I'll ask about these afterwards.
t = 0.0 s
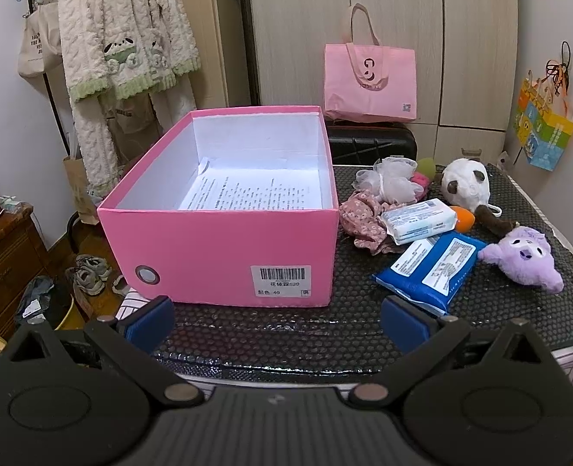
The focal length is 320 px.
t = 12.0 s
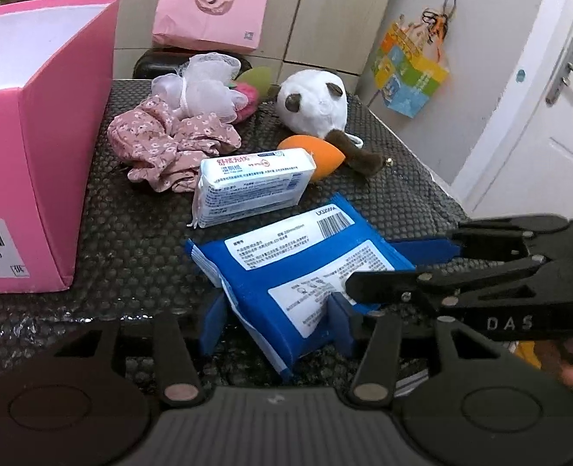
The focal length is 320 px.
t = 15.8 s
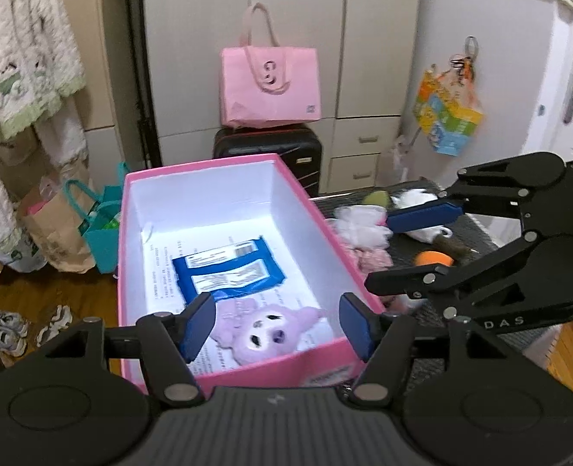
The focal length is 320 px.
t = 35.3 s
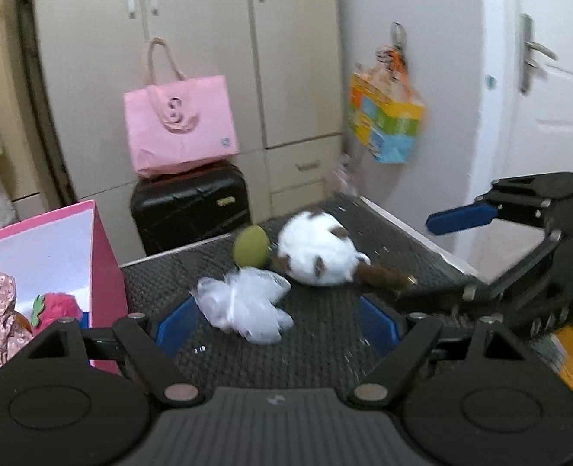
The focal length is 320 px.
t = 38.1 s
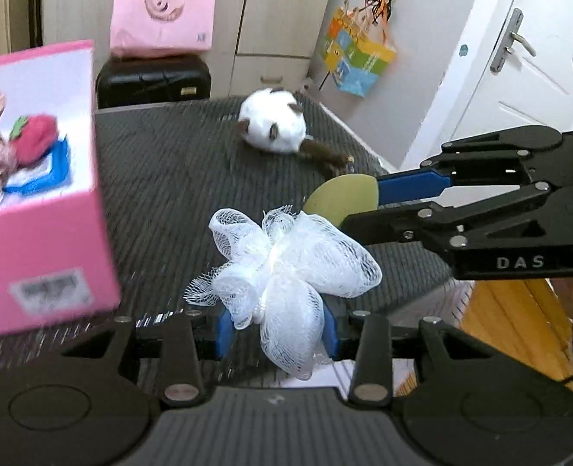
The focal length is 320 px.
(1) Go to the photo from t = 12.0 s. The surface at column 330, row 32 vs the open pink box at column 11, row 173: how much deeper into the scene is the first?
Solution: Approx. 93.2 cm.
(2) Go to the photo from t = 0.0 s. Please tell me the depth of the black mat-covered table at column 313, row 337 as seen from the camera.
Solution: Approx. 27.1 cm.
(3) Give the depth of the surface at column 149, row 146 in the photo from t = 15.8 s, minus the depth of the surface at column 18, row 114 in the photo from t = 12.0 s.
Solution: 102.6 cm.
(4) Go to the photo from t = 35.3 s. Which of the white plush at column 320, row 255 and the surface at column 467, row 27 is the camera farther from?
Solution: The surface at column 467, row 27.
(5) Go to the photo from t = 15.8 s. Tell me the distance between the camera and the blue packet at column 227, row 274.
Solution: Approx. 38.5 cm.
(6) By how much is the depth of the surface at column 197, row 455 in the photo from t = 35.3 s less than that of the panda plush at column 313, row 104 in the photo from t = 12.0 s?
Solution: 24.1 cm.
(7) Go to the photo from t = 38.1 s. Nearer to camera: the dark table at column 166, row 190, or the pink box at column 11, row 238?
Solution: The pink box.
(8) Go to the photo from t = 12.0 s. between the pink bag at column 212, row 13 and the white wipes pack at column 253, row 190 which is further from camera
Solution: The pink bag.
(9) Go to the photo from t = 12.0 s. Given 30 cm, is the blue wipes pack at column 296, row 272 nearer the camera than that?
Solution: Yes.
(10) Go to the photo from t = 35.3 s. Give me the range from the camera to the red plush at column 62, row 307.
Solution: Approx. 23.7 cm.
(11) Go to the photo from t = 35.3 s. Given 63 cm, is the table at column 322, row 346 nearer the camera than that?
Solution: Yes.
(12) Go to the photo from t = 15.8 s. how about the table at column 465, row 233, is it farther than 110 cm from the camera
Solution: No.
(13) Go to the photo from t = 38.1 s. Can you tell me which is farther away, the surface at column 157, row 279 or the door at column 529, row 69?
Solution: The door at column 529, row 69.
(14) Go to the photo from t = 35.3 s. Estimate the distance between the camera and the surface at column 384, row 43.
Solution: Approx. 87.9 cm.
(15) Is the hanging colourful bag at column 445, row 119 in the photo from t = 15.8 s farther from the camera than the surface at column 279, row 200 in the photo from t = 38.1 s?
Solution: Yes.
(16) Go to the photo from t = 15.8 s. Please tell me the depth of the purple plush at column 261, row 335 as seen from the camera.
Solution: Approx. 29.9 cm.
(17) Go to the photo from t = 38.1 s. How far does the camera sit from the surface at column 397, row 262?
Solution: Approx. 30.5 cm.
